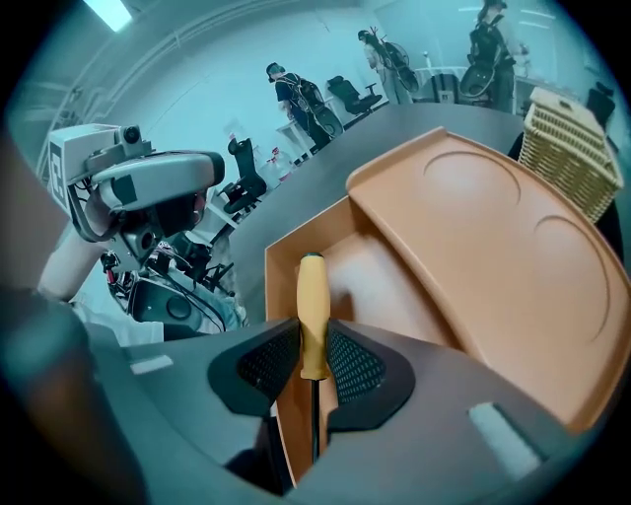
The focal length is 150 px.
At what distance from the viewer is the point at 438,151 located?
0.111m

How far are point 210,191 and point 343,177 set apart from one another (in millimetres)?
2258

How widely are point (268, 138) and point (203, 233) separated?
6.523 ft

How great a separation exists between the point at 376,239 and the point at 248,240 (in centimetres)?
27.5

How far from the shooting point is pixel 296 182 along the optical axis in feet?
1.214

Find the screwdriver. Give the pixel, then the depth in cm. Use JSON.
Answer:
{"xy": [313, 306], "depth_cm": 10.6}

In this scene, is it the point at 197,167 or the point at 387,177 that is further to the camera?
the point at 387,177

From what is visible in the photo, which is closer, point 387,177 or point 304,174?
point 387,177

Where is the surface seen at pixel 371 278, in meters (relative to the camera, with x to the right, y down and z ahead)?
(0.054, 0.032, 0.145)

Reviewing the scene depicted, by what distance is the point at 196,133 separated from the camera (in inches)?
58.32

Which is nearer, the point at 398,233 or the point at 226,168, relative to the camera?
the point at 398,233

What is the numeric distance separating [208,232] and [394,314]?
3.057 m

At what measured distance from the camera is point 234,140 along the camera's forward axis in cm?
141.0

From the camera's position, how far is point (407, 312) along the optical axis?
112mm

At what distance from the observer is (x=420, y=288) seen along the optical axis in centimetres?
11.5

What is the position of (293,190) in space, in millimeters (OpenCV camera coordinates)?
(-61, -139, 352)

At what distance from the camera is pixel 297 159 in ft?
8.067

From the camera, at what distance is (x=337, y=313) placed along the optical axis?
14.4 cm
